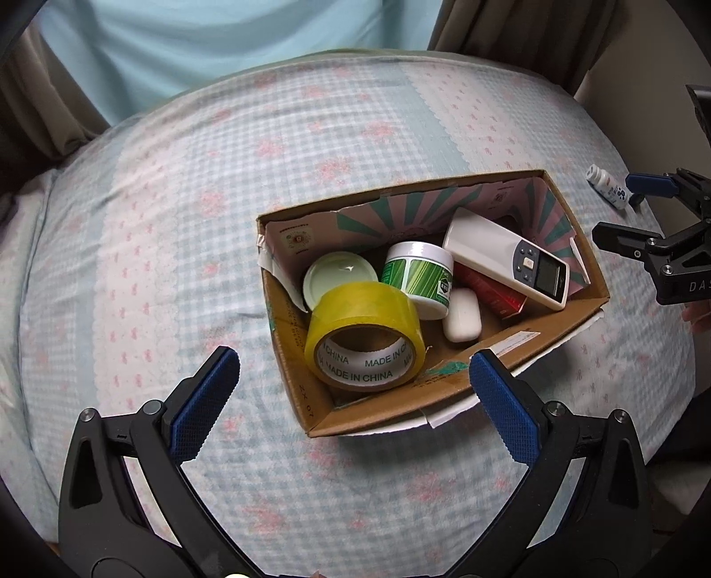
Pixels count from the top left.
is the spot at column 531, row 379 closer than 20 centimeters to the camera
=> No
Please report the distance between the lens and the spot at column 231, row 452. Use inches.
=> 8.6 inches
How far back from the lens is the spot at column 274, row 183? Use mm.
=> 350 millimeters
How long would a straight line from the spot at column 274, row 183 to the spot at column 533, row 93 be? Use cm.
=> 72.5 centimeters
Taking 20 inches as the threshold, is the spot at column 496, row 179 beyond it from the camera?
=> No
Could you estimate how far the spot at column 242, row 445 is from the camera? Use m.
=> 0.222 meters
